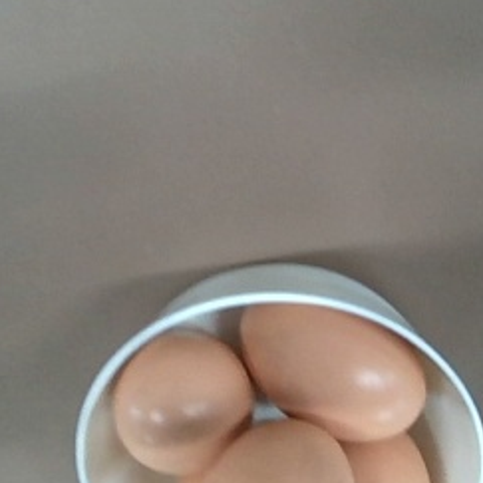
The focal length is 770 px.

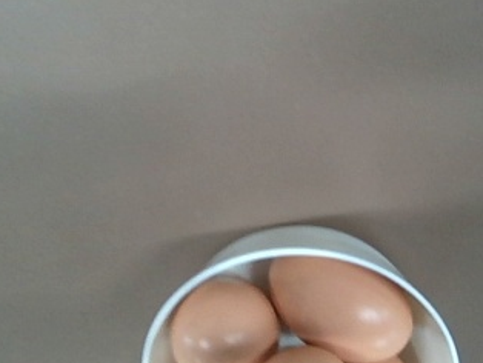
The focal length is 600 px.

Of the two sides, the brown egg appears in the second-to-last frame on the right.
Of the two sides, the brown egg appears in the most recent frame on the right.
